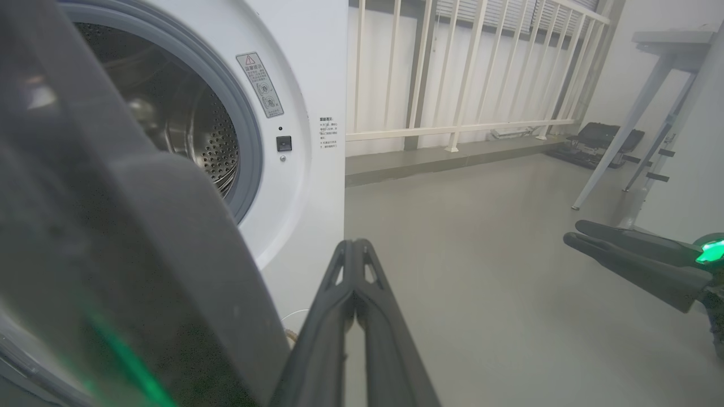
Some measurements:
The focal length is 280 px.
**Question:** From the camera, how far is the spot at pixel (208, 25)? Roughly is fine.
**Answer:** Roughly 29 centimetres

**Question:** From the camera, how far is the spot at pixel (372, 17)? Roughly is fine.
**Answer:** Roughly 123 centimetres

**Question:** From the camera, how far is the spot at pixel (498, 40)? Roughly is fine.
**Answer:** Roughly 136 centimetres

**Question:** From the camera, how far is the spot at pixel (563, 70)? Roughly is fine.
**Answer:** Roughly 166 centimetres

